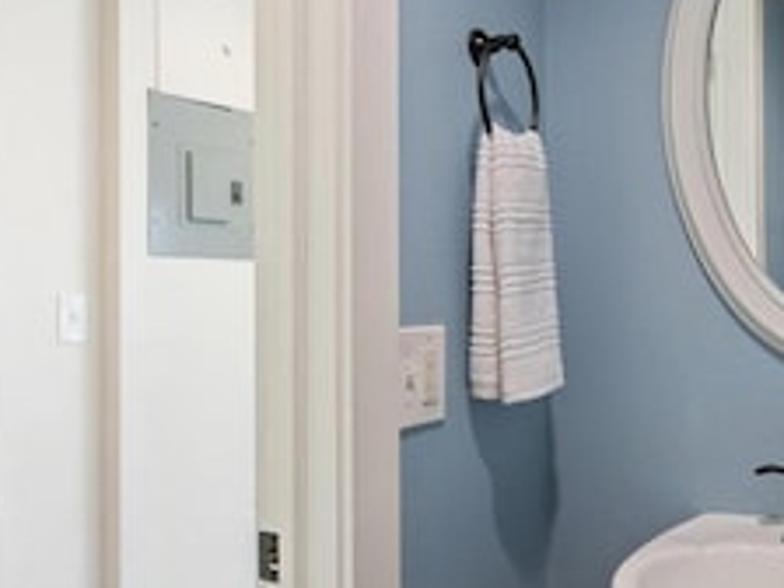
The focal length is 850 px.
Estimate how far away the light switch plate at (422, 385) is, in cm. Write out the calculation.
Edge pixels: (422, 324), (423, 427)
Actual span: about 14.3 cm
Span in pixels = sqrt((423 - 422)^2 + (427 - 324)^2) = 103 px
Distance = focal length * actual span / span in pixels = 850 * 14.3 / 103 = 118.0 cm
